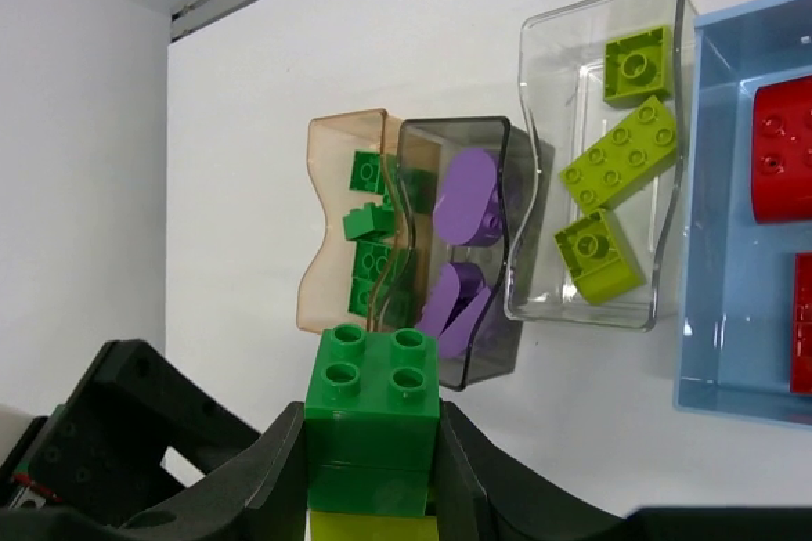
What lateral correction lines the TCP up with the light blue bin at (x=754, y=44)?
right 168 mm
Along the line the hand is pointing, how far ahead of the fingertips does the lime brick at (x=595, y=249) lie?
163 mm
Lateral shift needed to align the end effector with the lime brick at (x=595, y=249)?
right 130 mm
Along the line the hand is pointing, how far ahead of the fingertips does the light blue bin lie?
167 mm
